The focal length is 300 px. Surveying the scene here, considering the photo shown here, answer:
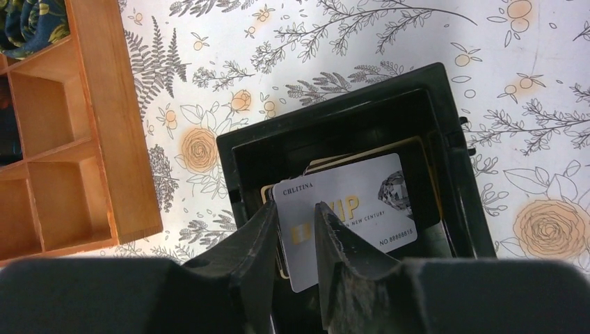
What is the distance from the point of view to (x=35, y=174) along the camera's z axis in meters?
0.265

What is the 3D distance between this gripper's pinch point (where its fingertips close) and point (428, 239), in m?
0.084

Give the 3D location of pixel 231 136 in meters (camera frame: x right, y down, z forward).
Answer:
(-0.037, -0.019, 0.166)

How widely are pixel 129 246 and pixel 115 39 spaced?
0.195 m

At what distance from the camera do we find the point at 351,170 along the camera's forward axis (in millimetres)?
158

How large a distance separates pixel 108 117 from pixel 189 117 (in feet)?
0.211

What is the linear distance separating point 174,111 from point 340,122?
172 mm

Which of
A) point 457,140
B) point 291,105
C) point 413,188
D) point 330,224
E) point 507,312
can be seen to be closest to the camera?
point 507,312

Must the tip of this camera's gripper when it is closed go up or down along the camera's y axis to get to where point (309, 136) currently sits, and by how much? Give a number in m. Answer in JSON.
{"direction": "up", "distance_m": 0.038}

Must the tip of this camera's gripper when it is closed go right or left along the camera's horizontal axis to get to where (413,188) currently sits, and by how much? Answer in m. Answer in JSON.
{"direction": "right", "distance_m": 0.066}

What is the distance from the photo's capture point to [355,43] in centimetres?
21.6

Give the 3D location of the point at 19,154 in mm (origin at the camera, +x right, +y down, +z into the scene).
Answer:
(-256, -15, 274)

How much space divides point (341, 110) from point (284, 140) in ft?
0.119

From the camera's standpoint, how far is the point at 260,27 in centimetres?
23.9

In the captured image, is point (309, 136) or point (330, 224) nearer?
point (330, 224)

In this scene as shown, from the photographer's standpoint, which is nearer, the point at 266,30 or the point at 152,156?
the point at 266,30

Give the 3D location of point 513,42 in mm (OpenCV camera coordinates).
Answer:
(135, -80, 186)

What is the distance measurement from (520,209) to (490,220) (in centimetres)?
1.8

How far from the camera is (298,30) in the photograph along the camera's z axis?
9.02 inches

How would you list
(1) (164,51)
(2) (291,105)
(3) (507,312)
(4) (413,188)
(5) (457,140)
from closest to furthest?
(3) (507,312) < (5) (457,140) < (4) (413,188) < (2) (291,105) < (1) (164,51)

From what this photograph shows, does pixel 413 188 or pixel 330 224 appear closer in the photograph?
pixel 330 224

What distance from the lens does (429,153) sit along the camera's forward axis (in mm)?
162

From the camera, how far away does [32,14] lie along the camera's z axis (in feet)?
0.819

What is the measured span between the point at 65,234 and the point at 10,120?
4.44 inches

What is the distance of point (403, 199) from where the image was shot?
0.167 metres

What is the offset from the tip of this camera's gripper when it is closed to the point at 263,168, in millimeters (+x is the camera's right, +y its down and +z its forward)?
(-20, -20, 33)

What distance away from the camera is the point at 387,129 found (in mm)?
182
